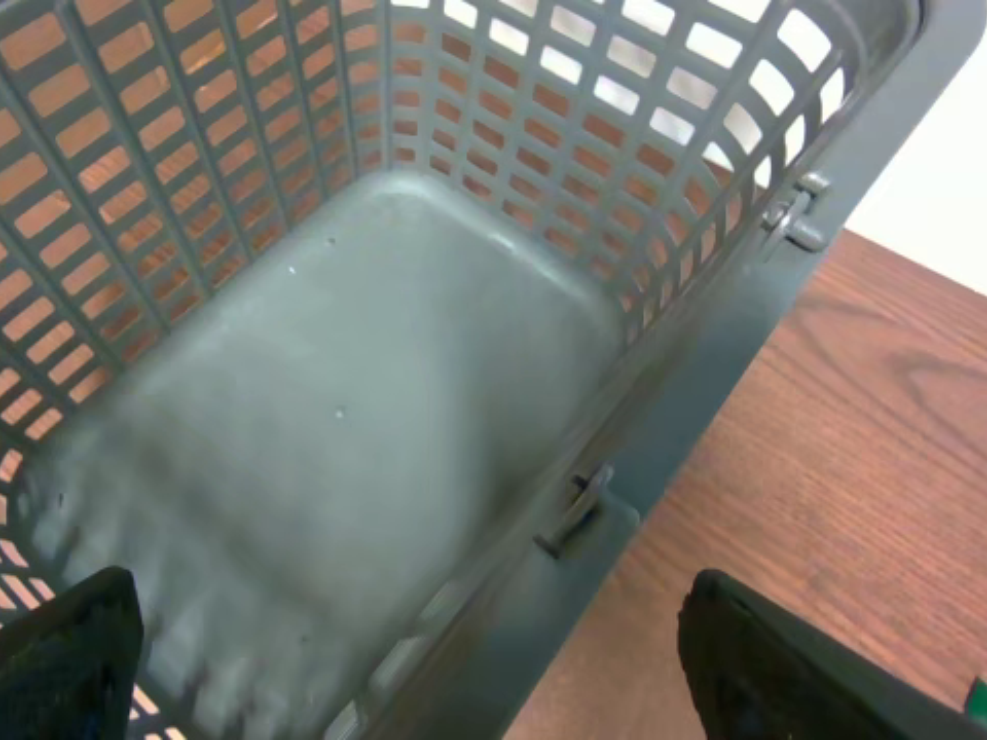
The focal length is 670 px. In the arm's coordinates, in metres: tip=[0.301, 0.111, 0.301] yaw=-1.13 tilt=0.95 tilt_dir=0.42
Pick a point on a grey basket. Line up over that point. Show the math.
Grey basket: pixel (393, 243)
Where the gripper would land: (384, 697)
Offset right in the picture ≈ 0.000 m
Offset up in the picture ≈ 0.295 m
Picture right, in the arm's axes = (cos(yaw), sin(yaw)) = (cos(-1.13), sin(-1.13)) = (0.427, -0.904)
Picture up, in the arm's axes = (-sin(yaw), cos(yaw)) = (0.904, 0.427)
Move = offset right × picture right + offset up × picture up = 0.000 × (0.427, -0.904) + 0.295 × (0.904, 0.427) = (0.267, 0.126) m
Goal = tip + move = (0.301, 0.111) + (0.267, 0.126) = (0.568, 0.237) m
Distance to move = √(0.267² + 0.126²) = 0.295 m
Lined up before moving (within 0.02 m)? 0.295 ≥ 0.02, so no
